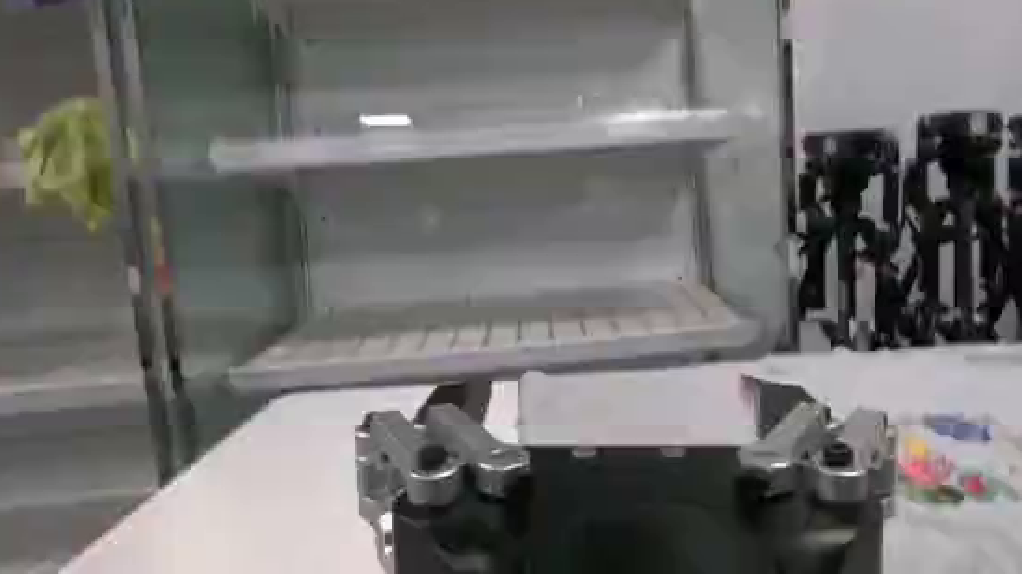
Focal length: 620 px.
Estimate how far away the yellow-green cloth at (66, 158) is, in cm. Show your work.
Real span ≈ 17.6 cm
Endpoints: (59, 104), (74, 215)
Apparent span = √((74 − 59)² + (215 − 104)²) = 112 px
Distance from the camera = focal length × real span ÷ apparent span = 620 × 17.6 ÷ 112 = 97.4 cm
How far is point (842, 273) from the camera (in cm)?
121.6
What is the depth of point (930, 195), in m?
1.220
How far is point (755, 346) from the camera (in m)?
1.081
